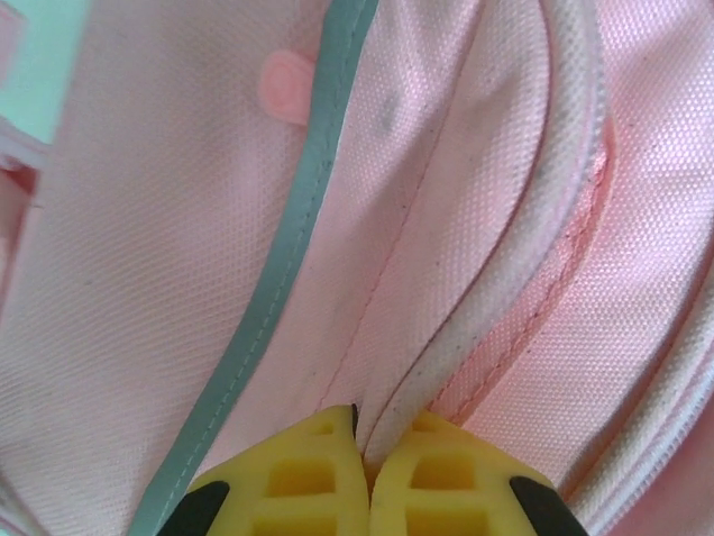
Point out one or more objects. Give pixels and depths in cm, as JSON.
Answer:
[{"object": "bag", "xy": [165, 224], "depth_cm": 11.4}]

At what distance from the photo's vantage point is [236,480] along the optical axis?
0.06 meters

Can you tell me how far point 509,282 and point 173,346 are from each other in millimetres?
91

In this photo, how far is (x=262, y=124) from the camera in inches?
4.19

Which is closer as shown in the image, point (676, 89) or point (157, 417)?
point (676, 89)

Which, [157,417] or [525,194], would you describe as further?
[157,417]

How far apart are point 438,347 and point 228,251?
0.207ft

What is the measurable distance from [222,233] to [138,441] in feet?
0.22

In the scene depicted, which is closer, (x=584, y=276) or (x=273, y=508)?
(x=273, y=508)

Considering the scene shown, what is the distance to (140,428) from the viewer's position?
0.12 metres

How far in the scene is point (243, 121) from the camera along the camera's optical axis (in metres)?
0.11

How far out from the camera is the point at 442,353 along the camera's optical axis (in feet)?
0.24

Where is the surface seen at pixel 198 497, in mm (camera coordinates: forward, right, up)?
(59, -22, -31)

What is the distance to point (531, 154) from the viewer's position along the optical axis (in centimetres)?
7.0

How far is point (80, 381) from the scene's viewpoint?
126mm

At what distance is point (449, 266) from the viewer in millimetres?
73

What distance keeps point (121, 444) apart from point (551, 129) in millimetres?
137

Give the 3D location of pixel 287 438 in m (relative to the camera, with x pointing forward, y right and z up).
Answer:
(0.077, -0.012, -0.030)
